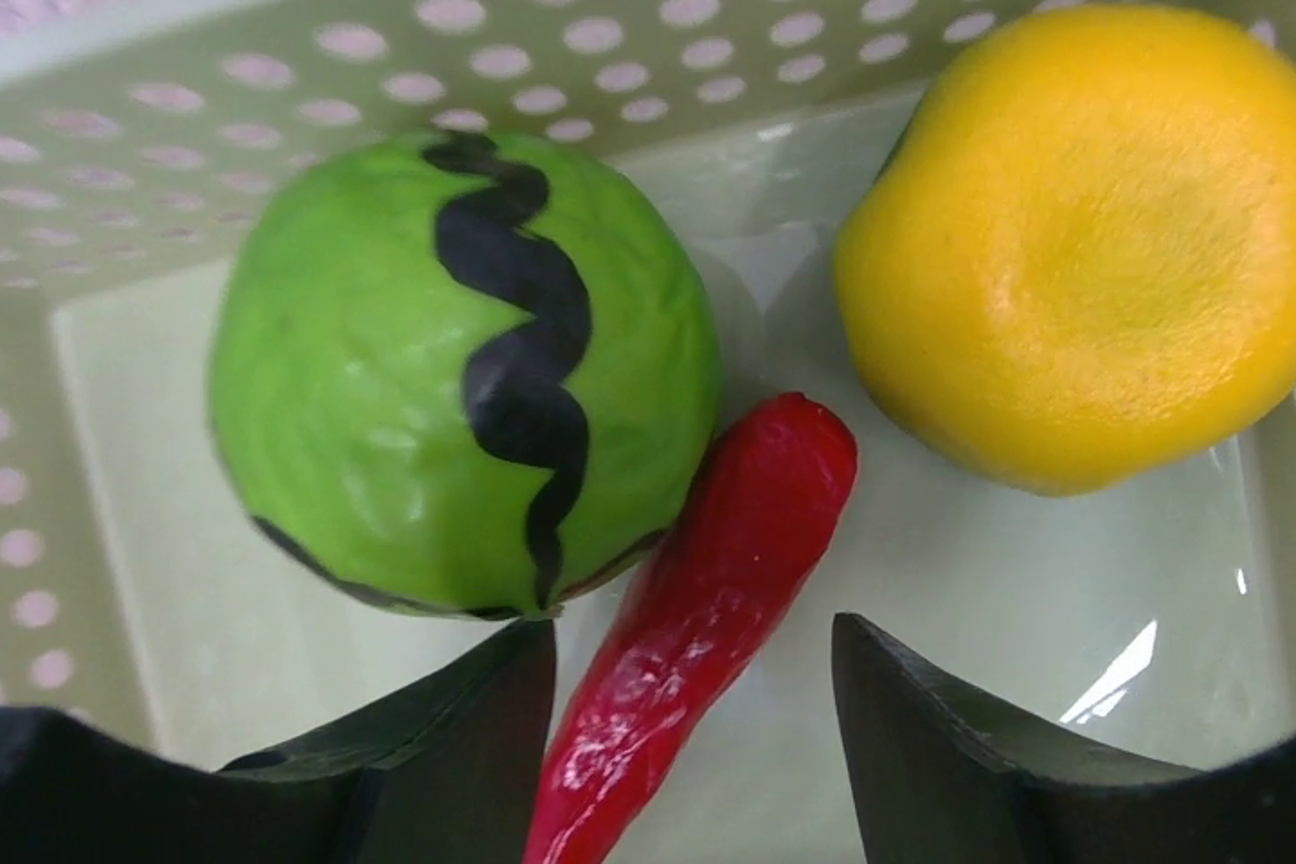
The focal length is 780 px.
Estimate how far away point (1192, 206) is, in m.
0.10
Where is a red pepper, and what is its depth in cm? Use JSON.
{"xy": [713, 593], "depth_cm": 14.4}
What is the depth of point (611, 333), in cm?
10.7
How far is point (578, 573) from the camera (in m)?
0.12
